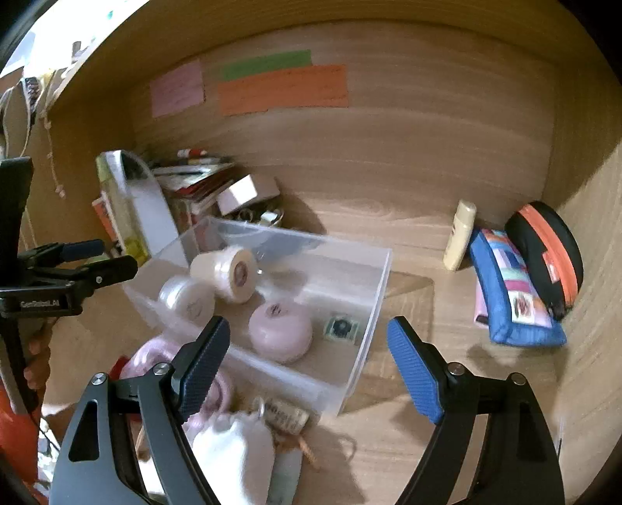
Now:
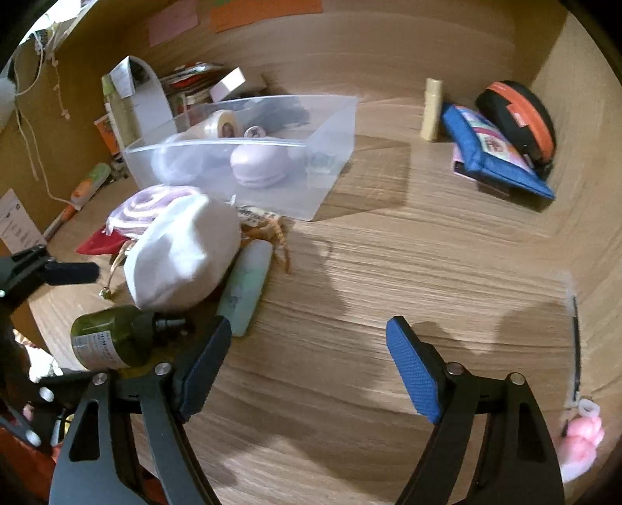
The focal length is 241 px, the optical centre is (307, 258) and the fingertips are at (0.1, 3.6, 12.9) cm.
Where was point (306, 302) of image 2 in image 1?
[333, 497]
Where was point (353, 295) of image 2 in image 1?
[374, 490]
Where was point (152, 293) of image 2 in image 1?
out of view
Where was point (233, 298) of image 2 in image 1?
[273, 500]
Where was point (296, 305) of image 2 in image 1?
[324, 500]
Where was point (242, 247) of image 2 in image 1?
[276, 458]
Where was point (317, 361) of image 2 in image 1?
out of view
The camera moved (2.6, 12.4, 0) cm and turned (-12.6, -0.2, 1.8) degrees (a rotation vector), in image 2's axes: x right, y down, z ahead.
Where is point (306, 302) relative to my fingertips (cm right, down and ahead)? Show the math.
Match in image 1: (333, 497)
Lens distortion: too large to triangulate
Depth: about 15.0 cm
Right of the camera = (x - centre x) * depth / focal length = (306 - 307) * 15.0 / 241 = -0.1 cm
Down from the camera = (y - centre y) * depth / focal length = (302 - 258) * 15.0 / 241 = 2.7 cm
Offset = (right, down, depth) - fingertips = (-0.1, 2.7, 15.0) - (0.1, 3.6, 12.9) = (-0.2, -0.9, 2.1) cm
Would closing now pinch that exact spot? no
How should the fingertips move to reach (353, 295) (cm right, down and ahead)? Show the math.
Match in image 1: (374, 490)
Lens distortion: too large to triangulate
Depth: about 15.1 cm
Right of the camera = (x - centre x) * depth / focal length = (353 - 307) * 15.1 / 241 = 2.9 cm
Down from the camera = (y - centre y) * depth / focal length = (295 - 258) * 15.1 / 241 = 2.3 cm
Offset = (right, down, depth) - fingertips = (2.9, 2.3, 15.1) - (0.1, 3.6, 12.9) = (2.8, -1.3, 2.2) cm
Would closing now pinch that exact spot? no
